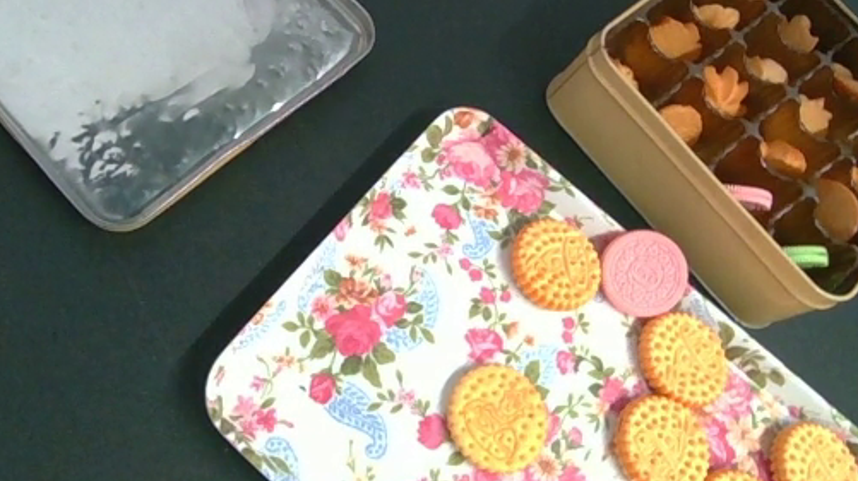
Moving the pink cookie seen at (644, 264) over to the floral tray seen at (396, 308) requires a horizontal shift in the frame to the left.
If the orange swirl cookie seen at (554, 255) were picked up and set down at the floral tray seen at (396, 308), it would have traveled across the image to the left.
